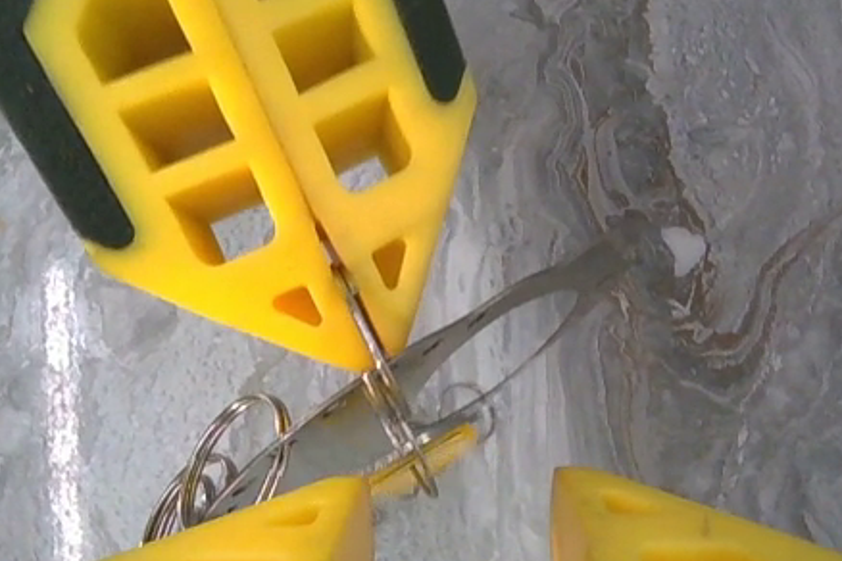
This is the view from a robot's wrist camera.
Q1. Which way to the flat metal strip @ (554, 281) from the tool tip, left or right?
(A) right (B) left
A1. (A) right

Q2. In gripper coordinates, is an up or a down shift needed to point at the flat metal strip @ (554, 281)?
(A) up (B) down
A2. (B) down

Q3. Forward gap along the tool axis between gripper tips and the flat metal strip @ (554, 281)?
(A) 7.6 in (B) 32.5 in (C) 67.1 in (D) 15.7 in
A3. (A) 7.6 in

